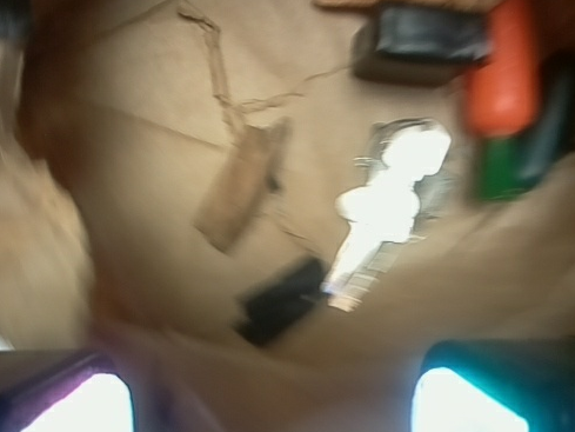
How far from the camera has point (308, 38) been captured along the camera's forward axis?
0.192 metres

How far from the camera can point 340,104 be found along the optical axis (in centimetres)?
19.7

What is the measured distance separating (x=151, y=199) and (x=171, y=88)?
2.15 inches

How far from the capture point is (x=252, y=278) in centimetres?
19.7

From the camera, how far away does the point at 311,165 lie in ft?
0.648

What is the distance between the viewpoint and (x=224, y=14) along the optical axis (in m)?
0.187

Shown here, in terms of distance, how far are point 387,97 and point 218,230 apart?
0.107m

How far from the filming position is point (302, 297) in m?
0.199

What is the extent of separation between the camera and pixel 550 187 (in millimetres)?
195

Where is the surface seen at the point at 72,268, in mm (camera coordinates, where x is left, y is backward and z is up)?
(54, -93, -13)

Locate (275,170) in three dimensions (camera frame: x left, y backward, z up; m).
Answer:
(0.006, -0.195, 0.023)

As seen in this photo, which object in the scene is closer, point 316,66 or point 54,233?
point 54,233

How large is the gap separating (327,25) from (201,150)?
8.6cm

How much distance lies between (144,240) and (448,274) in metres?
0.157

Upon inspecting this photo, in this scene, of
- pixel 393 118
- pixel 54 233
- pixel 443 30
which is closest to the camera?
pixel 54 233

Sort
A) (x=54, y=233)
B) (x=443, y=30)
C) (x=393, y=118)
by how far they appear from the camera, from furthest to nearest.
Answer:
1. (x=393, y=118)
2. (x=443, y=30)
3. (x=54, y=233)

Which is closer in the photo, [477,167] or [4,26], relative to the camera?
[4,26]

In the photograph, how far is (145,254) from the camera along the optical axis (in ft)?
0.628

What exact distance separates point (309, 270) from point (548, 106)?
138 mm

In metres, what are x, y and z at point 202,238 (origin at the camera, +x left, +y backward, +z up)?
(0.042, -0.193, -0.011)

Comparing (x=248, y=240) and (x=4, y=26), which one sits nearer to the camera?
(x=4, y=26)

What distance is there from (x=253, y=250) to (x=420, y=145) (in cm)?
10.0

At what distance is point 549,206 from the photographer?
0.195 metres
